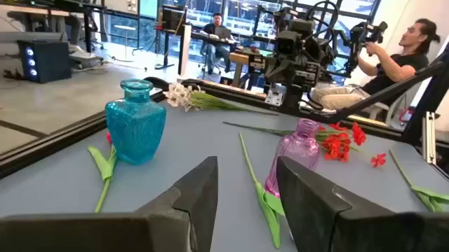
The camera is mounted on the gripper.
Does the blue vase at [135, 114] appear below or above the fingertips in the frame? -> above
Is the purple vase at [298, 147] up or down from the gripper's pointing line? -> down
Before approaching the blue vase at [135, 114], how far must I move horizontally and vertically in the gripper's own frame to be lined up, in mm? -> 142 to the left, 37 down
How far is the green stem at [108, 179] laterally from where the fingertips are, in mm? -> 181 to the left
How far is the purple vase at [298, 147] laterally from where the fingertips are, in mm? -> 84 to the right
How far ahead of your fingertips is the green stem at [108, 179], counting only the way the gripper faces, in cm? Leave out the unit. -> 18.3
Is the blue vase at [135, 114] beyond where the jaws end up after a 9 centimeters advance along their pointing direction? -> yes
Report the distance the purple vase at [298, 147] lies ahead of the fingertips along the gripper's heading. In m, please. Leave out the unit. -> 0.176
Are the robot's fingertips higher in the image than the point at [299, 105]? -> no
